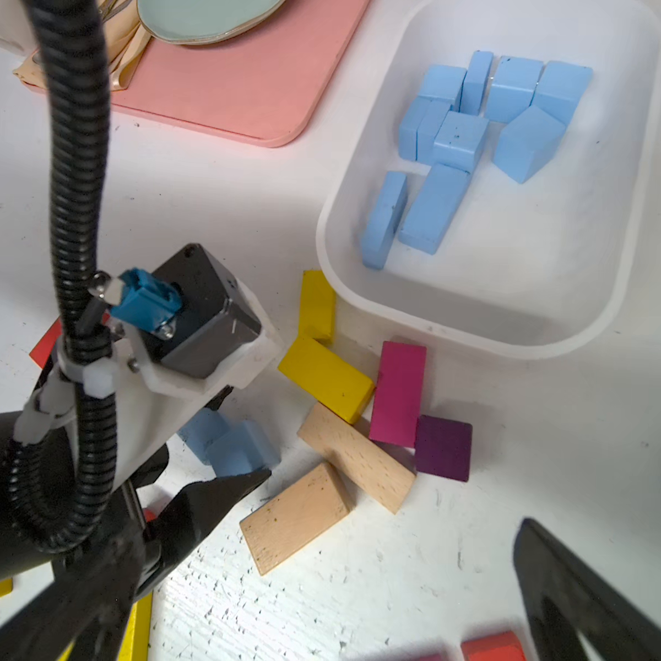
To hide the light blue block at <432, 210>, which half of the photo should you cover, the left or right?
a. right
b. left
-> a.
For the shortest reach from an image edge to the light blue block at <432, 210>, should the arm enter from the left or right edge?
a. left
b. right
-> b.
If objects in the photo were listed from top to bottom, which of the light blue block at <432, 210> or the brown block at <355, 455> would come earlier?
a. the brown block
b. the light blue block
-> b.
